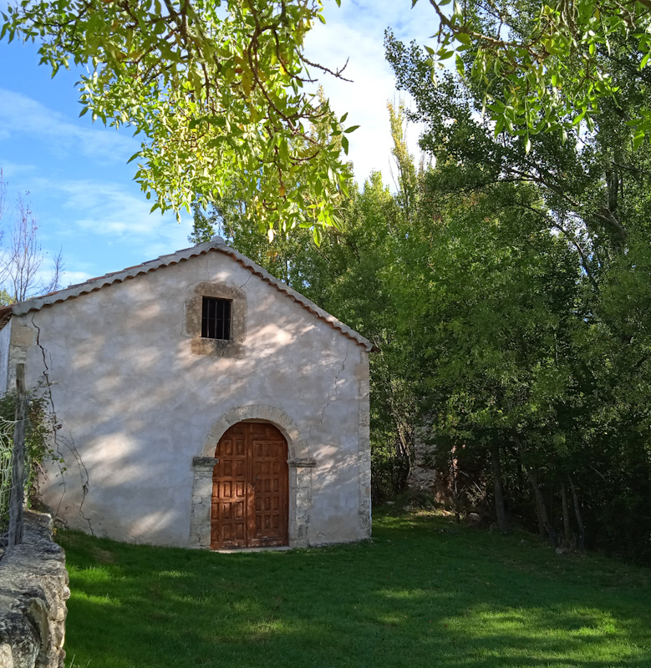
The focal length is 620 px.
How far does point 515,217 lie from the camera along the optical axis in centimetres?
1619

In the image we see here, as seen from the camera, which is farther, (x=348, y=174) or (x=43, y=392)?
(x=43, y=392)

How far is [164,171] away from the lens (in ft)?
31.3

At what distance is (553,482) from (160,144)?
10641 millimetres

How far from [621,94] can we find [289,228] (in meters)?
11.0

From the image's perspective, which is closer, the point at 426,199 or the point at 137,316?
the point at 137,316

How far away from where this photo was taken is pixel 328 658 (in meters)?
6.32

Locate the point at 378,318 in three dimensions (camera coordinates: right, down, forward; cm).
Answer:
(153, -45, 1814)

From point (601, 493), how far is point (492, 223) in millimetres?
8386

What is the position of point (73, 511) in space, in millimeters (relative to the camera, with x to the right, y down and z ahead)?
(-4216, 2976, 10469)

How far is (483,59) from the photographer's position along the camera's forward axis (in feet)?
18.8

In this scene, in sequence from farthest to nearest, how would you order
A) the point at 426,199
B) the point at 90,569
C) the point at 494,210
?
the point at 426,199 > the point at 494,210 > the point at 90,569

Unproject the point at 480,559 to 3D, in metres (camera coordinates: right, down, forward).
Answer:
(3.01, 4.39, 12.17)

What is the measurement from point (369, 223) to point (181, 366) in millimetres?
13656

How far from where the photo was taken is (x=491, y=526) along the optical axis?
15602 millimetres

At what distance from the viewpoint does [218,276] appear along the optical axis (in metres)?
12.4

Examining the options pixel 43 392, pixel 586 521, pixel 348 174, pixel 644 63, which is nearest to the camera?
pixel 348 174

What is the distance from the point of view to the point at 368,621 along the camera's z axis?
7.63m

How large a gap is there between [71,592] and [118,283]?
581 cm

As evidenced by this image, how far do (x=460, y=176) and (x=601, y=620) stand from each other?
34.9 feet

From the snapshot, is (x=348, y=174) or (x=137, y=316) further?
(x=137, y=316)

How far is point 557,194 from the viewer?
1589cm

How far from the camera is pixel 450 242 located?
50.4ft
